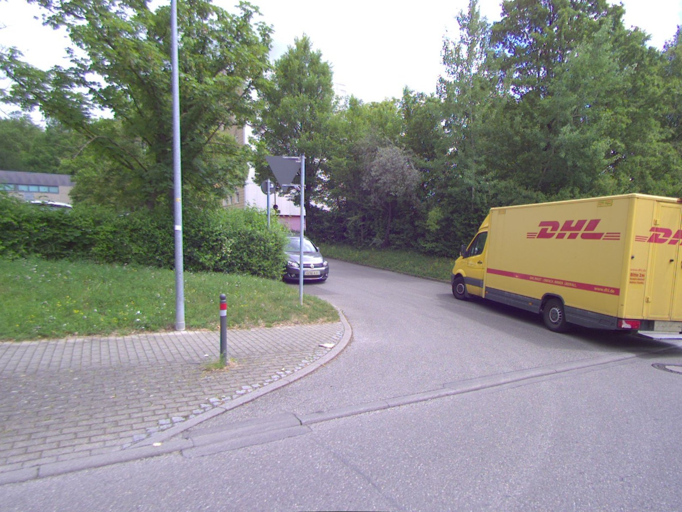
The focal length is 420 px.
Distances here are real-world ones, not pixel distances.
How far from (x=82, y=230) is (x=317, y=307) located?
18.7ft

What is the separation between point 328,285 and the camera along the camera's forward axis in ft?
45.1

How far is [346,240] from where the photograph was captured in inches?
1056

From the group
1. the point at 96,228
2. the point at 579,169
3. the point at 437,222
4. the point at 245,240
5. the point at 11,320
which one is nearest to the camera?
the point at 11,320

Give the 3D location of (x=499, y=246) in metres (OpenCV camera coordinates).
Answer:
(4.12, -0.23, 10.87)

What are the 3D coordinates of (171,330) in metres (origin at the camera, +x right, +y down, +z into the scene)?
(-2.72, 1.15, 6.78)

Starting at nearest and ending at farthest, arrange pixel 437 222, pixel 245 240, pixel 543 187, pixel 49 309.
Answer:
pixel 49 309 → pixel 245 240 → pixel 543 187 → pixel 437 222

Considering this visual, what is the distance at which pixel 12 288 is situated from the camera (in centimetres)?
702

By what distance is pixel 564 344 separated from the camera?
7410 millimetres

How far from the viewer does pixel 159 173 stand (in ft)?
32.1

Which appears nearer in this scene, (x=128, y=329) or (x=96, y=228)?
(x=128, y=329)

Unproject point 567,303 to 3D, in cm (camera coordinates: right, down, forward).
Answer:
(454, 91, 835)

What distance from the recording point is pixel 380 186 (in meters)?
21.9

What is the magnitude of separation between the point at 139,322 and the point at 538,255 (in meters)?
8.13

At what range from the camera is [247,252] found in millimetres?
11637

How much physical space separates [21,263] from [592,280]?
10997 mm

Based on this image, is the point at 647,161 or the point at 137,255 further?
the point at 647,161

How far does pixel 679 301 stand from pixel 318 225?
22.7 meters

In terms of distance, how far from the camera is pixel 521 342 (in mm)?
7394

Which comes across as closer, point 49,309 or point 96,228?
point 49,309

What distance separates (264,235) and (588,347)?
8.13 m

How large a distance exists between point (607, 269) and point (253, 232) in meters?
8.37

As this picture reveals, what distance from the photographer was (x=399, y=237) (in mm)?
22142
